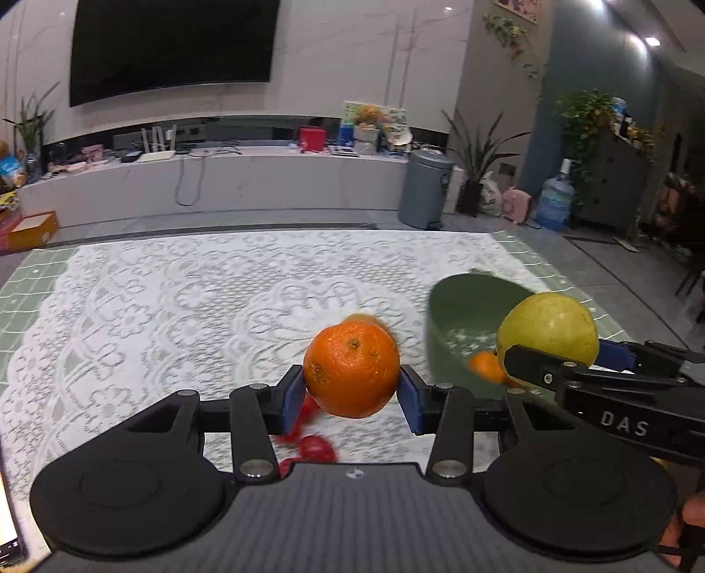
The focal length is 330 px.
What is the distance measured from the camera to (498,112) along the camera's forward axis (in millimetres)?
1925

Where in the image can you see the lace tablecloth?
(185, 318)

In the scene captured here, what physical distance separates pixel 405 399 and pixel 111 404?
0.306 meters

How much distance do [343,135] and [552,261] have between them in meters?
1.468

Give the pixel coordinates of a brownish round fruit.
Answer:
[361,318]

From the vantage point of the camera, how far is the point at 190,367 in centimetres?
31.7

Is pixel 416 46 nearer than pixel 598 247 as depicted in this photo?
Yes

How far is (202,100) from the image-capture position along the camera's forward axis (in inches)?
57.07

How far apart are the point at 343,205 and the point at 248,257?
1.375m

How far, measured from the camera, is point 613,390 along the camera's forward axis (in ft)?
0.334

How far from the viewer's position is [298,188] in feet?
5.532

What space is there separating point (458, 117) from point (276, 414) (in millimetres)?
2294

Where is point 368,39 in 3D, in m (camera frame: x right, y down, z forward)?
(0.079, -1.479, 1.478)

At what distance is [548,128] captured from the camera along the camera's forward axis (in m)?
2.059

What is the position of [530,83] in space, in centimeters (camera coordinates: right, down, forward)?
(131.8, -157.6, 182.0)

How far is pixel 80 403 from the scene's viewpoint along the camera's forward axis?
0.242 meters

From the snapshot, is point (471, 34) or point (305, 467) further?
point (471, 34)

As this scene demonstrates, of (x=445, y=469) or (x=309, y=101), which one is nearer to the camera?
(x=445, y=469)

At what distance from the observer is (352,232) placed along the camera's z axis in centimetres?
63.8

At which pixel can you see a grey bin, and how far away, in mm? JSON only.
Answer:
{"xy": [425, 187], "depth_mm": 1649}
